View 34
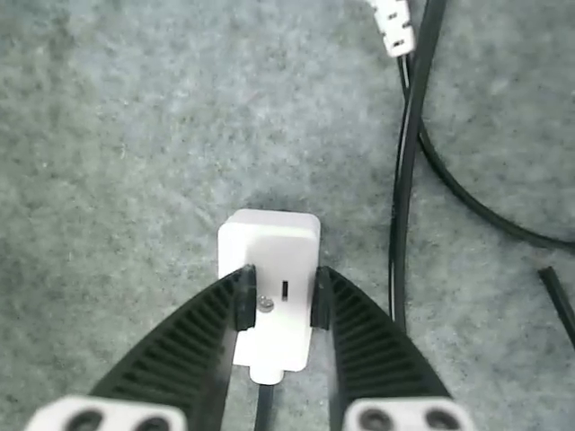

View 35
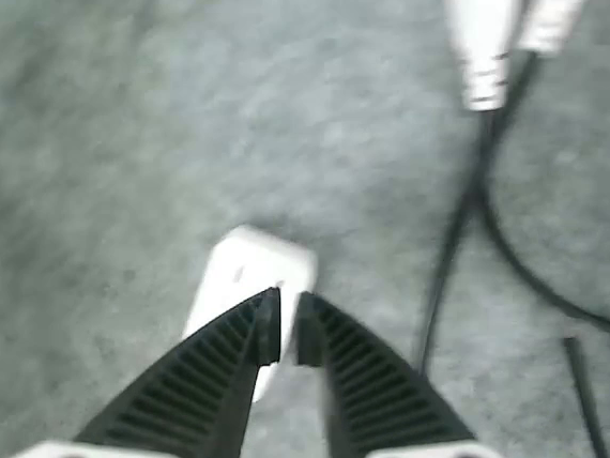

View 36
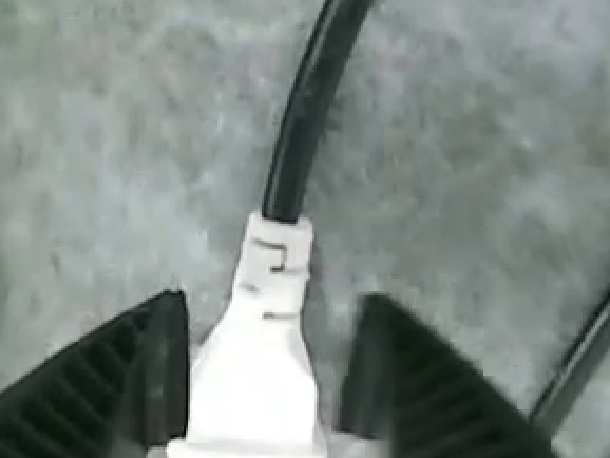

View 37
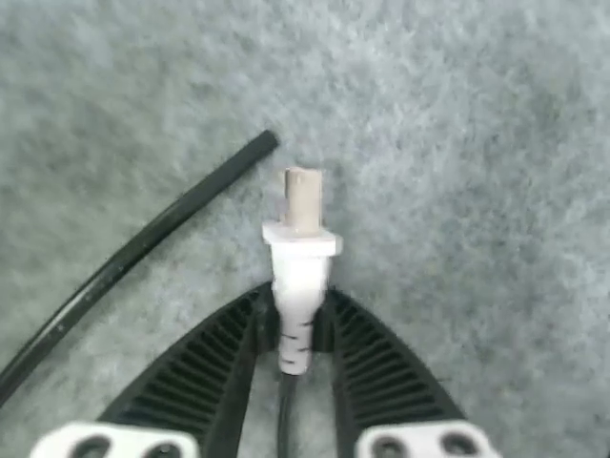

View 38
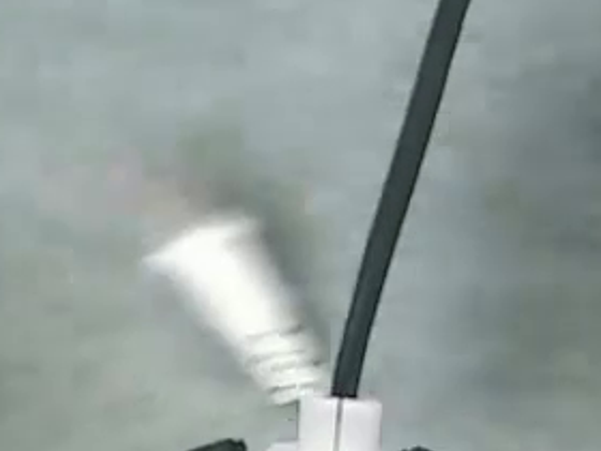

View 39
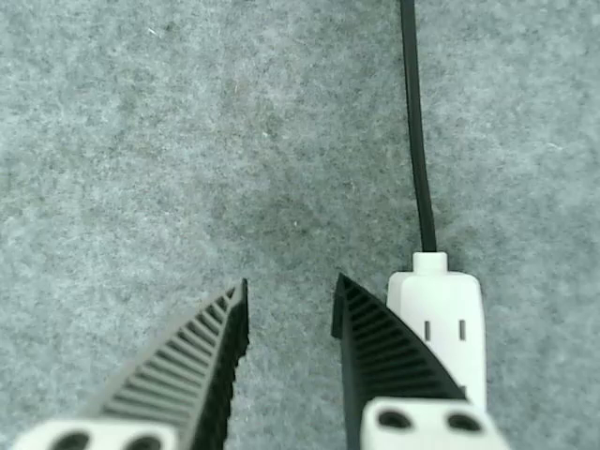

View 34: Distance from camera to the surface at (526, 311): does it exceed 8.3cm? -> yes
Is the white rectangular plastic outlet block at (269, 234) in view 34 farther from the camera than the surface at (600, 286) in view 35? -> no
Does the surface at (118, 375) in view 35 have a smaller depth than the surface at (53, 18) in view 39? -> no
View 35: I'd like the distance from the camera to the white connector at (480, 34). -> approx. 15.1cm
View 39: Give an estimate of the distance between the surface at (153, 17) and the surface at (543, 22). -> approx. 14.6cm
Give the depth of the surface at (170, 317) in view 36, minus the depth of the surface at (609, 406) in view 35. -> -5.5cm
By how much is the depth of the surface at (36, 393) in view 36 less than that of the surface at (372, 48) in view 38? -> 8.9cm
